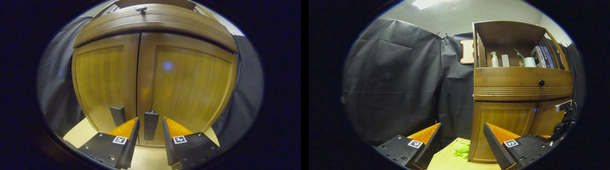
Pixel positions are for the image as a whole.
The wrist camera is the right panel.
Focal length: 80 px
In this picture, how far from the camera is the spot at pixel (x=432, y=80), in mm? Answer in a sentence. The spot at pixel (x=432, y=80) is at a depth of 603 mm.
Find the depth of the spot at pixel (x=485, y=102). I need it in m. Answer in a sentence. Looking through the camera, the spot at pixel (x=485, y=102) is about 0.305 m away.
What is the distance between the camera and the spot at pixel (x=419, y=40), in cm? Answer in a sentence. From the lens, the spot at pixel (x=419, y=40) is about 54.7 cm away.
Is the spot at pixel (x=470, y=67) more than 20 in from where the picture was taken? Yes
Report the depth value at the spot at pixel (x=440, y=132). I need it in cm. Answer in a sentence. Measured from the camera, the spot at pixel (x=440, y=132) is 12.3 cm away.
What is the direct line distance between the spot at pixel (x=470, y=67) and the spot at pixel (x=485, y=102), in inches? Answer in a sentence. The spot at pixel (x=470, y=67) and the spot at pixel (x=485, y=102) sit about 18.6 in from each other.
